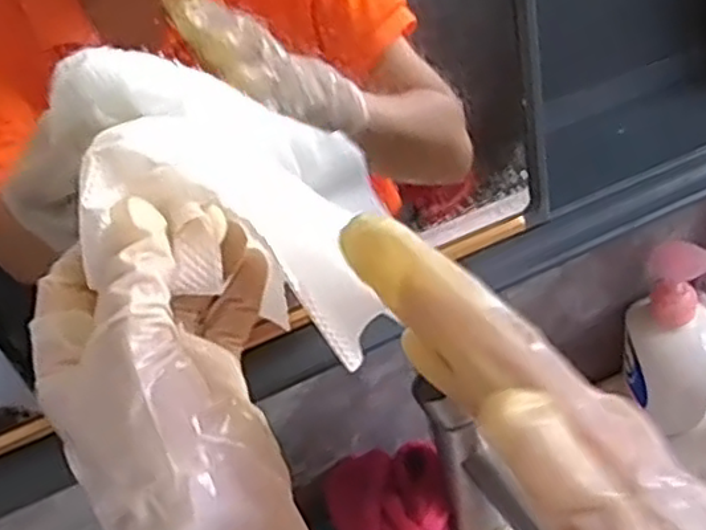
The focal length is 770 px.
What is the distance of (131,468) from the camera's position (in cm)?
24.9

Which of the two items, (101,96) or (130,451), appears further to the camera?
(101,96)

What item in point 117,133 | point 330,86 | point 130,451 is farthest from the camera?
point 330,86

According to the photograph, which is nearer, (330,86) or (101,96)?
(101,96)

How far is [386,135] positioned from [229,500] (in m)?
0.417

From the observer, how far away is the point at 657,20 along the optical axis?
0.496 meters

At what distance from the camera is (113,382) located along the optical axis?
0.260 metres

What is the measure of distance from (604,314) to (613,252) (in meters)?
0.062

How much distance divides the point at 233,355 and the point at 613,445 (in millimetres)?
170

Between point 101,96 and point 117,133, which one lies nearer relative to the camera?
point 117,133

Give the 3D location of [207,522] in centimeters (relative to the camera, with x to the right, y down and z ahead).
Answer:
(-4.2, 7.8, 24.1)

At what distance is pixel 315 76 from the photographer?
0.595 m

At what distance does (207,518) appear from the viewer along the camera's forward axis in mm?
241

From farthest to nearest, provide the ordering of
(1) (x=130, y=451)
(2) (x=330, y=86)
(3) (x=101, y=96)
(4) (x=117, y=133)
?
(2) (x=330, y=86) → (3) (x=101, y=96) → (4) (x=117, y=133) → (1) (x=130, y=451)

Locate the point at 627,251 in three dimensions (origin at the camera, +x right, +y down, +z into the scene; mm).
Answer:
(219, -11, 592)

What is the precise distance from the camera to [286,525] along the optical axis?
0.268 m

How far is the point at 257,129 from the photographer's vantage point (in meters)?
0.395

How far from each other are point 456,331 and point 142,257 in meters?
0.117

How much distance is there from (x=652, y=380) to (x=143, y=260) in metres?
0.437

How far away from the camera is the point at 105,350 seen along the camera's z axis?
26.6 cm

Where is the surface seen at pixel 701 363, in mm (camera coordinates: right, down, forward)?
(275, 78, 569)

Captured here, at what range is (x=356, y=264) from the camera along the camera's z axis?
0.809ft

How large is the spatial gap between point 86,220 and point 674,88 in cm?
39.6
